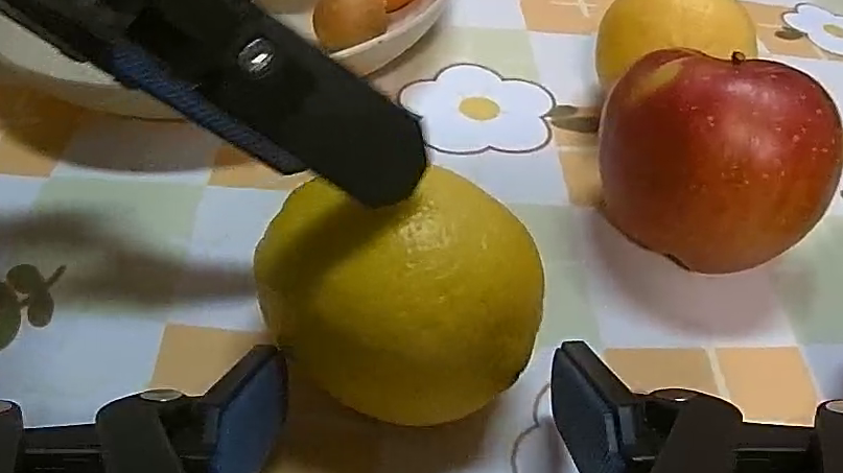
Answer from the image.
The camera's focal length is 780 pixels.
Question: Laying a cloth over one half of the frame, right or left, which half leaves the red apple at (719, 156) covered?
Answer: right

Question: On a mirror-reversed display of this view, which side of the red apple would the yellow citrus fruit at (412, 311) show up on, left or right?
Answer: right

